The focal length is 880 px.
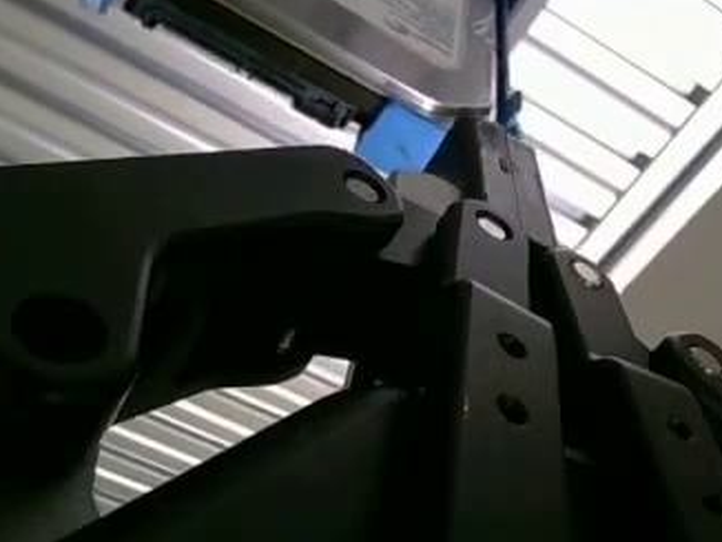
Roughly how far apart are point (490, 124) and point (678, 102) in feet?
0.82

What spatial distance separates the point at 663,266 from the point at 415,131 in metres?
1.25

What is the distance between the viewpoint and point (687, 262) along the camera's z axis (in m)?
1.36

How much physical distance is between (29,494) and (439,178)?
8.1 cm

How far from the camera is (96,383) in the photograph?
7.0cm

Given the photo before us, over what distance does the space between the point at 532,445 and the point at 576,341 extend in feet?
0.10

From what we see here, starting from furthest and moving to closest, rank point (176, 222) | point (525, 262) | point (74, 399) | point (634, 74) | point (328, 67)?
point (634, 74) → point (328, 67) → point (525, 262) → point (176, 222) → point (74, 399)

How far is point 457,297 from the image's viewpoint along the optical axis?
0.10 m

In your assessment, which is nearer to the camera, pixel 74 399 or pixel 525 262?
pixel 74 399

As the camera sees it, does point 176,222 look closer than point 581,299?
Yes

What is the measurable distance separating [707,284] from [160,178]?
1421mm

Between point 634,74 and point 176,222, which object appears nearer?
point 176,222

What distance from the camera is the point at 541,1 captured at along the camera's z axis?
0.34 m

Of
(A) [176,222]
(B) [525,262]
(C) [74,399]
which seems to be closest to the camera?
(C) [74,399]

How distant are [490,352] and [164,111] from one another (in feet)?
1.10

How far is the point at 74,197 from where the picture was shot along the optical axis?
0.09 meters

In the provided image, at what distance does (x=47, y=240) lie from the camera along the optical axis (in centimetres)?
8.0

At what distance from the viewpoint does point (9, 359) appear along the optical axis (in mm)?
68

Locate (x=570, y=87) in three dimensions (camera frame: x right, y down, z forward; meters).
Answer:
(0.092, -0.080, 0.371)

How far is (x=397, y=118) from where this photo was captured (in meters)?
0.21

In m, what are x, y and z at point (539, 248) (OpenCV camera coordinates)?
(0.026, -0.003, 0.123)

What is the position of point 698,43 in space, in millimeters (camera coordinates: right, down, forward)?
(143, -97, 353)

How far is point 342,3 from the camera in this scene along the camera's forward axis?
232 mm
